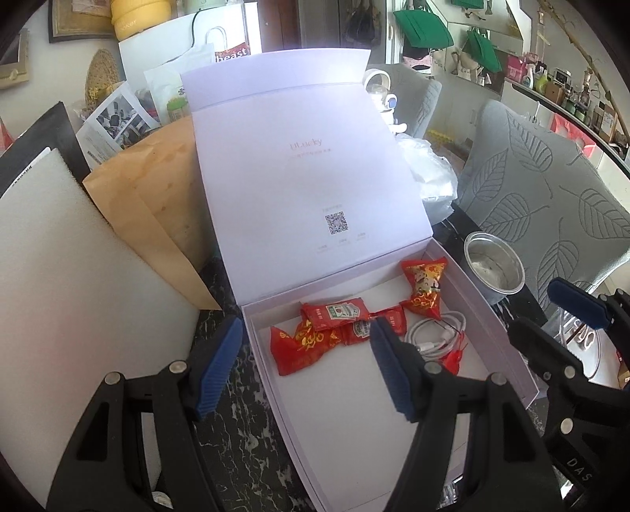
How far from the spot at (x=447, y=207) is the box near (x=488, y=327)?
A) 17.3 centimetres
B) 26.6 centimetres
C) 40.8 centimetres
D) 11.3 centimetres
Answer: A
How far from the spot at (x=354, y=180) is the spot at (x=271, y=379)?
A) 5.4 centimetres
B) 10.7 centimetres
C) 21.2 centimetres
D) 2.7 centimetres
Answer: C
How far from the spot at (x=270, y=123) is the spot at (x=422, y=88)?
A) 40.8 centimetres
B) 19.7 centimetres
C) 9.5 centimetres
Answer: A
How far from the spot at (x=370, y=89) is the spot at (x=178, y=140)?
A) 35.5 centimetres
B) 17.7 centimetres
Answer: A
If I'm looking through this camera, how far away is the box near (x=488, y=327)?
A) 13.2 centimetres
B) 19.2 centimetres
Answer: B
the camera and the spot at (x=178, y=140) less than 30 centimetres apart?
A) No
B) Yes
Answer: B
